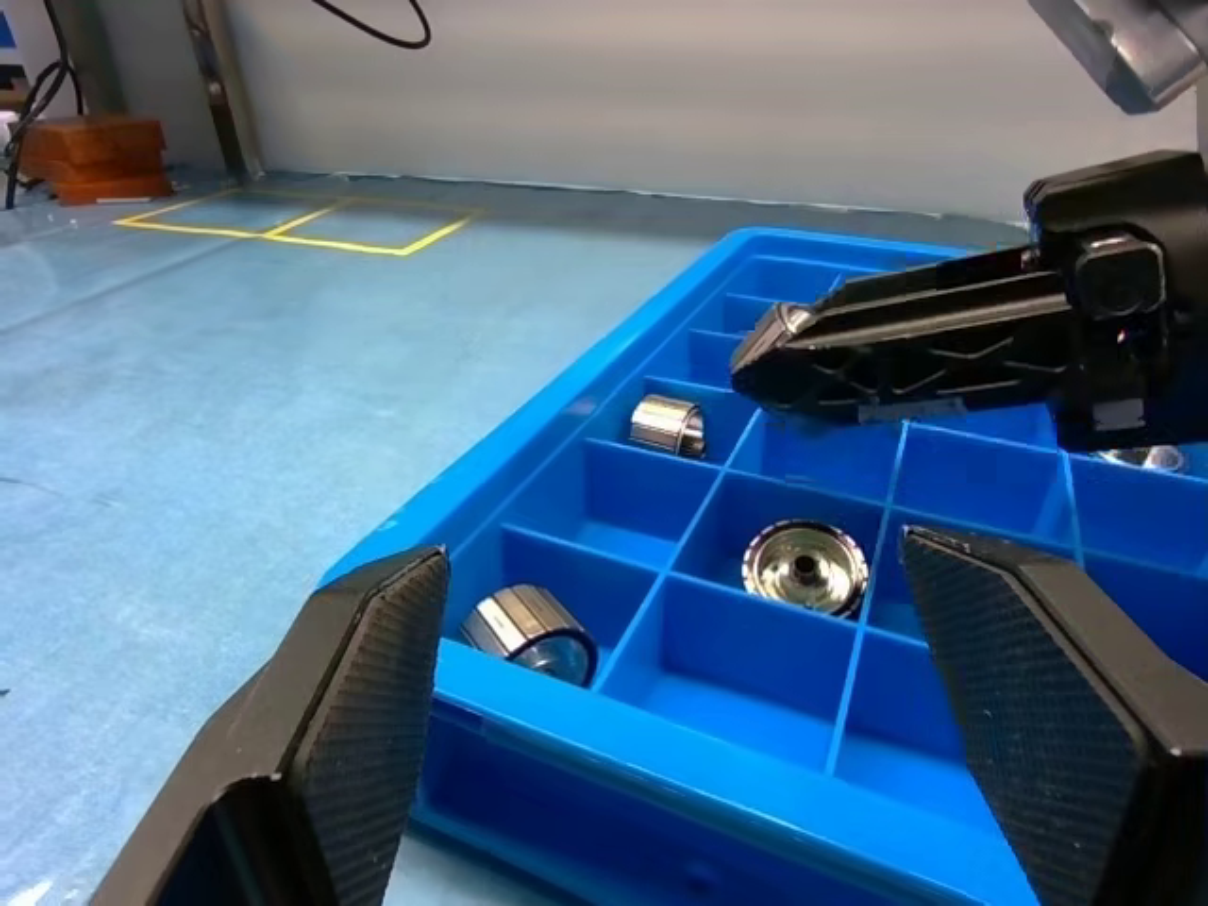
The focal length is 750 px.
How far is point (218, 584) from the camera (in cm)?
26.6
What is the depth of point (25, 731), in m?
0.21
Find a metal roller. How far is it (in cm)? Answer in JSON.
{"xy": [518, 623], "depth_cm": 18.3}
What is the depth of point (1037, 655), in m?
0.07
